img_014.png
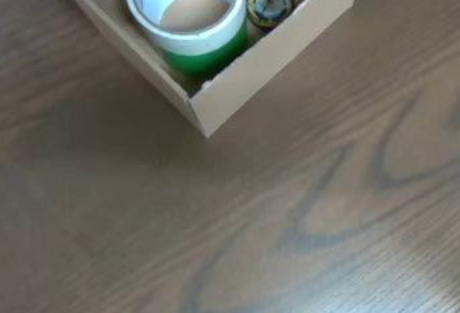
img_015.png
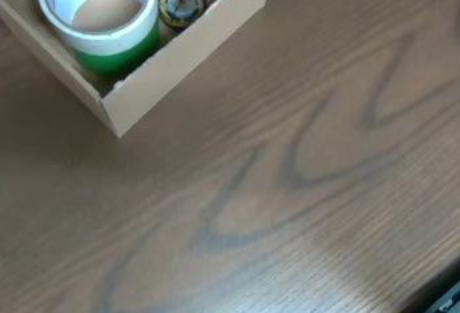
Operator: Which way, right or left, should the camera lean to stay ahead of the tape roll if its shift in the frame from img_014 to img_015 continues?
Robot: Left.
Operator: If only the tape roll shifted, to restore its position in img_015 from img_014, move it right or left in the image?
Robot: Left.
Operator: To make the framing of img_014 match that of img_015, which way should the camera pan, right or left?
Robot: Right.
